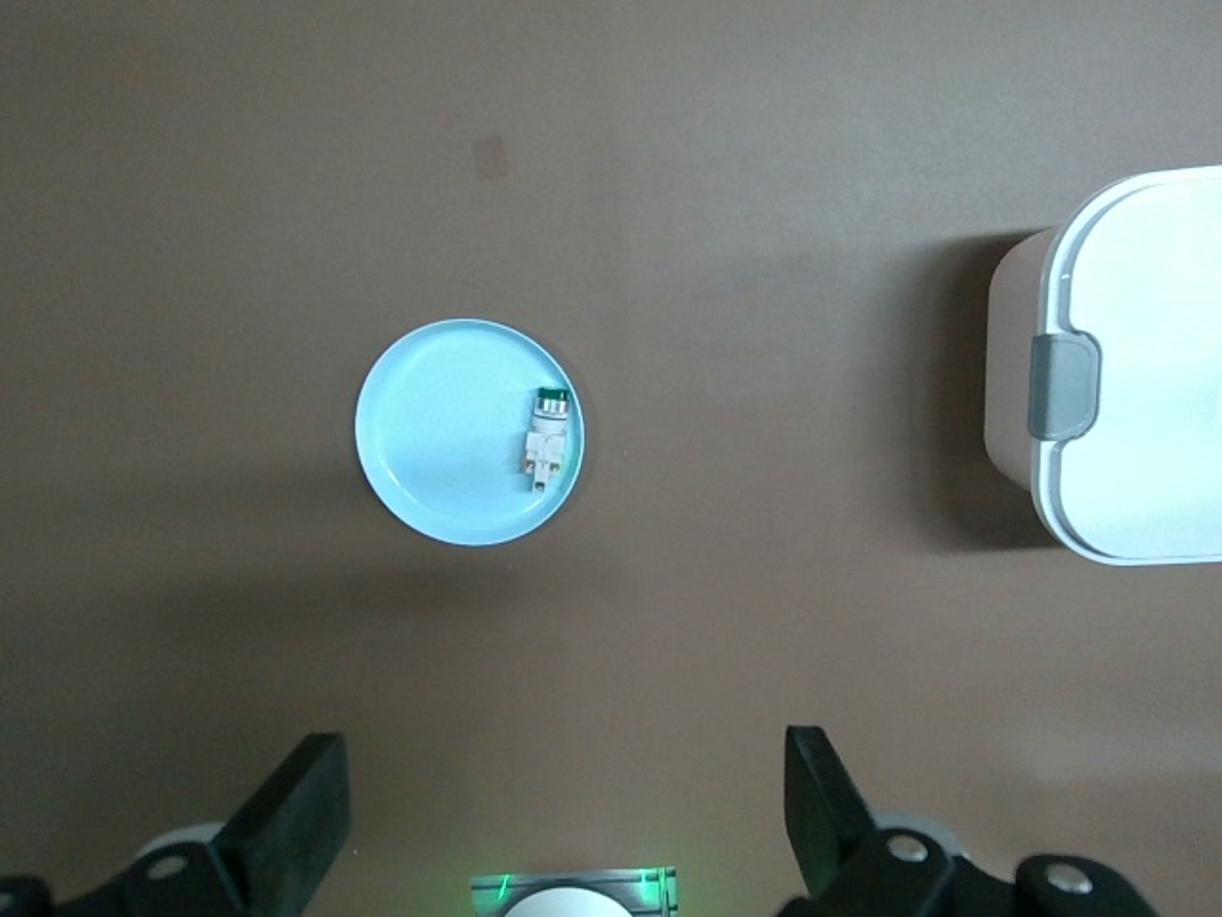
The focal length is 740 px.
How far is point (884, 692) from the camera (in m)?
0.654
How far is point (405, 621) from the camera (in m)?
0.650
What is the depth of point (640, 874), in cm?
70.2
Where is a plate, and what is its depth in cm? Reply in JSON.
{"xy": [442, 449], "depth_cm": 61.2}
